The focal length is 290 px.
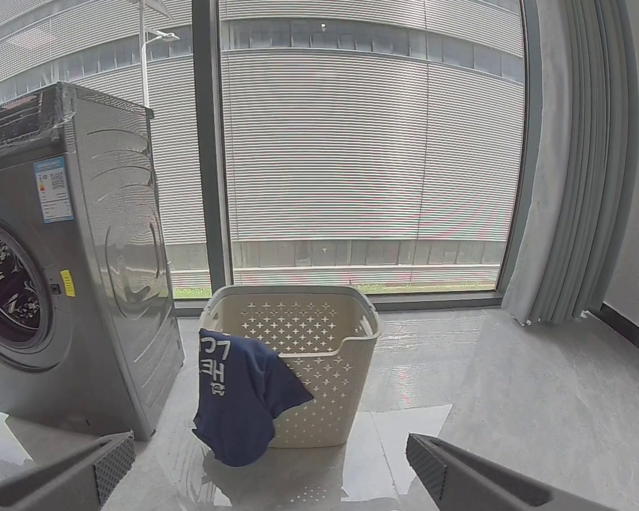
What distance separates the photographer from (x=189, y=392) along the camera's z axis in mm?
783

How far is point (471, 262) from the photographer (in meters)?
1.48

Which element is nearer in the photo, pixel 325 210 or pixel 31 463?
pixel 31 463

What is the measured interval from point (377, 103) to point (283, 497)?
135.6 centimetres

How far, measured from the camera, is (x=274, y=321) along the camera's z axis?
0.78 meters

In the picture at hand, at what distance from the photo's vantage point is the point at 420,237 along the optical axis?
1.38 m

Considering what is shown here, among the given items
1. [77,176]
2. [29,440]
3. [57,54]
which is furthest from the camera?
[57,54]

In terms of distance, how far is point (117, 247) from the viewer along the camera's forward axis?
0.51 metres

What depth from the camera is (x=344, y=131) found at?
1175 millimetres

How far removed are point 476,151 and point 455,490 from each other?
1512 mm

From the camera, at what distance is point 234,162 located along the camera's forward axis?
1.14 meters

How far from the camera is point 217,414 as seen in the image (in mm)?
502

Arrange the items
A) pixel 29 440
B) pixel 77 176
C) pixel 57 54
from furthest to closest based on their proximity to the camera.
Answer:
pixel 57 54
pixel 29 440
pixel 77 176

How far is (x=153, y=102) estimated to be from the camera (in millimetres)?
969

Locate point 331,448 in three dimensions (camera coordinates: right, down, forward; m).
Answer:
(0.045, 0.481, 0.651)

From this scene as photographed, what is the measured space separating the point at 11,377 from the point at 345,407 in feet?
2.86

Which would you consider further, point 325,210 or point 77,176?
point 325,210

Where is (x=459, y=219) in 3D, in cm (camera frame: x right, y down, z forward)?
(67.6, -18.2, 138.6)

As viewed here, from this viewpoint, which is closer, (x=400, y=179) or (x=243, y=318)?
(x=243, y=318)

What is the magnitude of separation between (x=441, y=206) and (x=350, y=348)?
1036 millimetres

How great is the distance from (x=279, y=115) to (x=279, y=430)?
1090 millimetres

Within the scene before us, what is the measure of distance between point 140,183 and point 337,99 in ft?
2.77

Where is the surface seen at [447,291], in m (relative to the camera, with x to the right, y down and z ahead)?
(0.672, 0.177, 1.494)
